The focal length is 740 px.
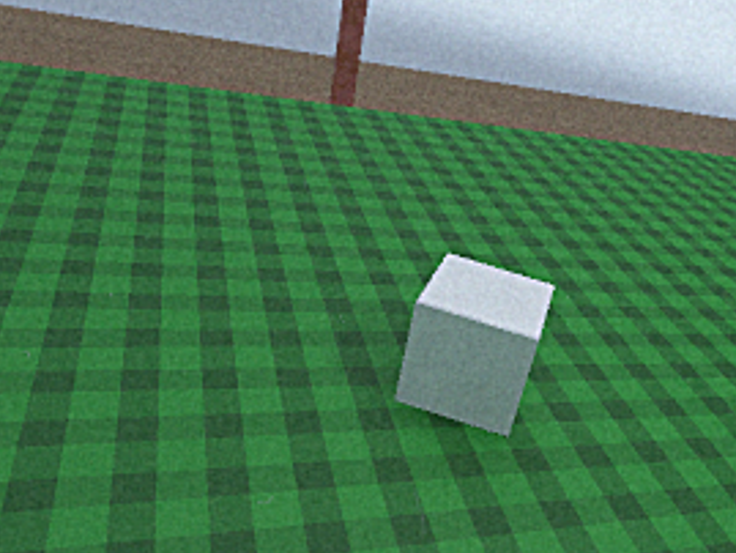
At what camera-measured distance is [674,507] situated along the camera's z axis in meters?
0.267

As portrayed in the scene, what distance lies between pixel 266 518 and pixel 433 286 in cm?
10.7

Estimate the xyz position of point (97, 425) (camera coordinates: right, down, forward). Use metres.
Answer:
(-0.091, 0.052, 0.270)

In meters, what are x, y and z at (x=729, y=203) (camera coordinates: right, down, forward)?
(0.322, -0.066, 0.618)

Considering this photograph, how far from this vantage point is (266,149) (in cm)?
53.5

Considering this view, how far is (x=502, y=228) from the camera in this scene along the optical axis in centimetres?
48.1

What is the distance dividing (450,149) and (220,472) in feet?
1.347

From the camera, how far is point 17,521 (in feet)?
0.755

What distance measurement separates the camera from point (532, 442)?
29.1 cm

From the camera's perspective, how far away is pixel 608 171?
63.8 cm

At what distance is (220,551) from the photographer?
22.8 cm

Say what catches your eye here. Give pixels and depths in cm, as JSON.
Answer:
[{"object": "block", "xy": [471, 343], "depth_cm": 27.9}]

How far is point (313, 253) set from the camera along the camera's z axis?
40.8 centimetres

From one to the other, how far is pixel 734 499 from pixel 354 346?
0.571 feet
